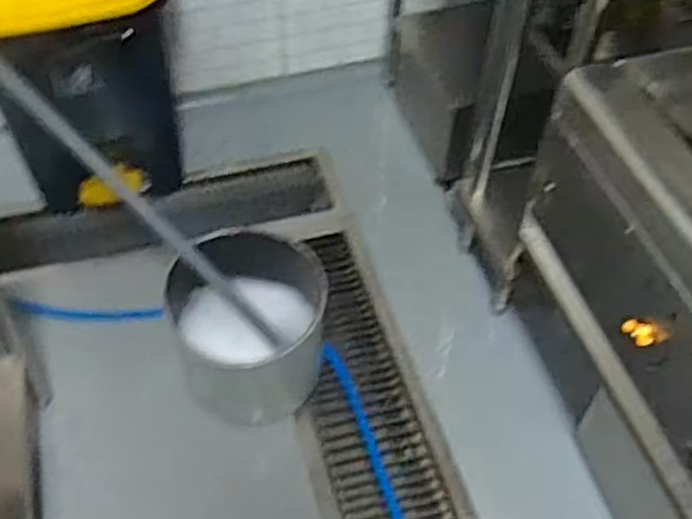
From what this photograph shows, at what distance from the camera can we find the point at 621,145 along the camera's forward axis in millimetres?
1119

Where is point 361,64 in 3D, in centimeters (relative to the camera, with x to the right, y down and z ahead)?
(3.5, -59.9, 242.2)

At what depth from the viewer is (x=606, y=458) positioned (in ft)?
4.909

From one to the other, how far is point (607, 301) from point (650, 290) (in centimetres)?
8.3

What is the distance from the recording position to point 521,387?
1720mm

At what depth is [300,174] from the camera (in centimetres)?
222.4

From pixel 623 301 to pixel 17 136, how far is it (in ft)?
4.947

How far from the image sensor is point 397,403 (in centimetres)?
168.9

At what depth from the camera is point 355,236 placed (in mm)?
1934

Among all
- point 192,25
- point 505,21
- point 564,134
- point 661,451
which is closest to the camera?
point 661,451

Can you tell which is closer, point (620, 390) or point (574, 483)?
point (620, 390)

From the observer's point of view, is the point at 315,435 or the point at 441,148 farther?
the point at 441,148

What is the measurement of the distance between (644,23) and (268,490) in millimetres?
1756

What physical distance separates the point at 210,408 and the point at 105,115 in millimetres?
751

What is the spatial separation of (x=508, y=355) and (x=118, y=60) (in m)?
1.128

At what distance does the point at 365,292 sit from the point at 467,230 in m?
0.305

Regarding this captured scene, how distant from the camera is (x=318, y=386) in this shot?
1.635m

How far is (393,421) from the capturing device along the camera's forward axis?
1674mm

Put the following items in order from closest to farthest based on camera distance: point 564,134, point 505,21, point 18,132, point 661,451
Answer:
point 661,451, point 564,134, point 505,21, point 18,132

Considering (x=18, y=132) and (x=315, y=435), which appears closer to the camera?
(x=315, y=435)

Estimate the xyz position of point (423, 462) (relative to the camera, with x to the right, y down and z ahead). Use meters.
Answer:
(0.159, 0.430, 1.585)

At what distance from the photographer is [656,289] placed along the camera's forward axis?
43.74 inches

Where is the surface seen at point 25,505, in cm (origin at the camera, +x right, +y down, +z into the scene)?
(-59.4, 45.8, 130.2)
